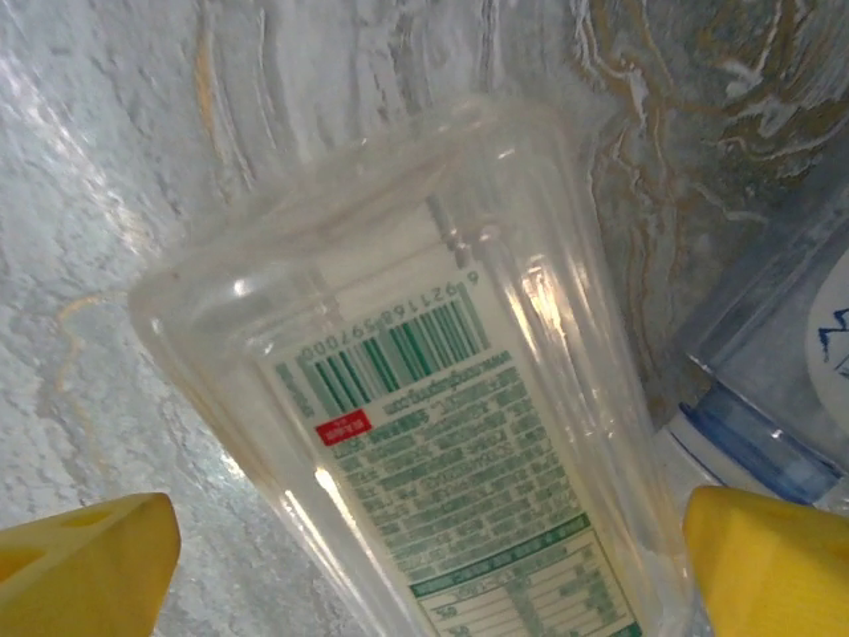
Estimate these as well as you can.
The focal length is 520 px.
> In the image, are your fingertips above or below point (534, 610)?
Above.
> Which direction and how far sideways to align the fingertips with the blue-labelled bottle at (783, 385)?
Right 6.5 cm.
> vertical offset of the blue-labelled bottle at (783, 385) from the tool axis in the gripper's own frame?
Up 2.0 cm.
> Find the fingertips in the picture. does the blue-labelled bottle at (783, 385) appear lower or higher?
Higher.
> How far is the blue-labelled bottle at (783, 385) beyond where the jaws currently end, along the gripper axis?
1.1 cm.
